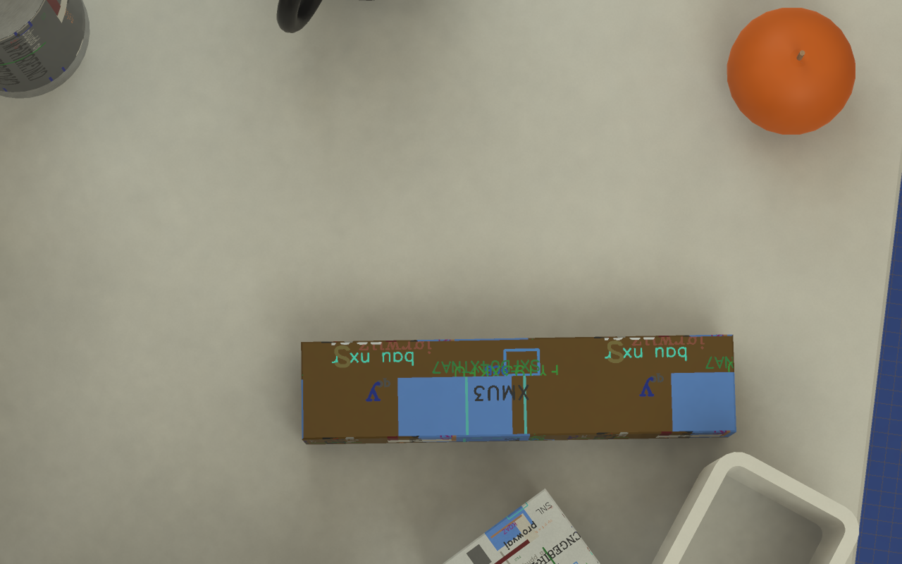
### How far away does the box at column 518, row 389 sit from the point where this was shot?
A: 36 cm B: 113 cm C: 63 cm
B

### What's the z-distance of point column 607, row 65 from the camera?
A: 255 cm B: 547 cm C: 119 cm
C

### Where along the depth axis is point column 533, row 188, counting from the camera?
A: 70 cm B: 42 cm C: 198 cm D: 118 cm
D

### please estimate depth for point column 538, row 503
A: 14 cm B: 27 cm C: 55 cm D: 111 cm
D

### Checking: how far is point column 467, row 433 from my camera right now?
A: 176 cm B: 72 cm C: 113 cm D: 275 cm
C

